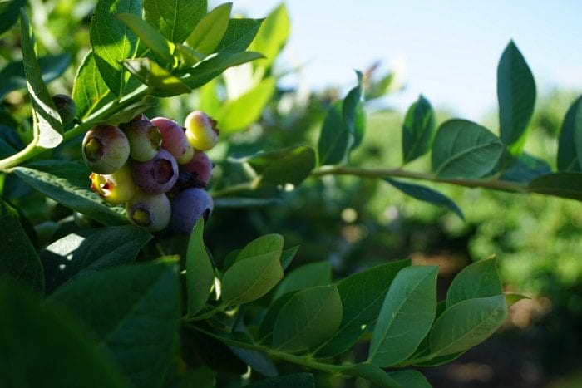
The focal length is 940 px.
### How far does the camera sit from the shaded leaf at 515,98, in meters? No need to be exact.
0.36 m

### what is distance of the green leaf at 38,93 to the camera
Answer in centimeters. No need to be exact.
25 cm

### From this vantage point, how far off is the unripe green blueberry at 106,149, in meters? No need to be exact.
0.25 m

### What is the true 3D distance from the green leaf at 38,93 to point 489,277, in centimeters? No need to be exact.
14 cm

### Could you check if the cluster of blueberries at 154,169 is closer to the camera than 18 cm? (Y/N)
N

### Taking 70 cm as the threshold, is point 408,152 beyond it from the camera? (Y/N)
N

